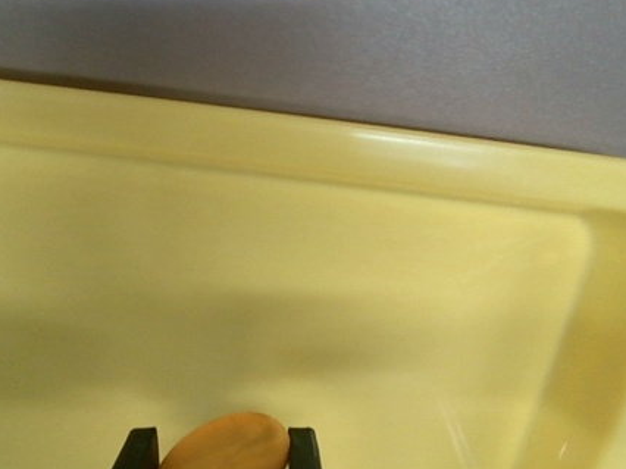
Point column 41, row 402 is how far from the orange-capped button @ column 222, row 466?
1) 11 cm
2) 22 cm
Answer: 1)
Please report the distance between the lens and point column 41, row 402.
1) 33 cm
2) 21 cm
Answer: 2)
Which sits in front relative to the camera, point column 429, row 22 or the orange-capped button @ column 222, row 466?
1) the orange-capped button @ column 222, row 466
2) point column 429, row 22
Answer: 1)
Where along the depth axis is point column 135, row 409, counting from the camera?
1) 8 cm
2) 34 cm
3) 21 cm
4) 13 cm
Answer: 3)
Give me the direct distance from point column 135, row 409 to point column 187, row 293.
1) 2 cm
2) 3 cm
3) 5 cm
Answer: 3)
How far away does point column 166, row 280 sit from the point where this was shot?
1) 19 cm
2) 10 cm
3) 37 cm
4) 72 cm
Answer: 1)
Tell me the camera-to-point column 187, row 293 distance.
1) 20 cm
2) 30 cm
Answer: 1)
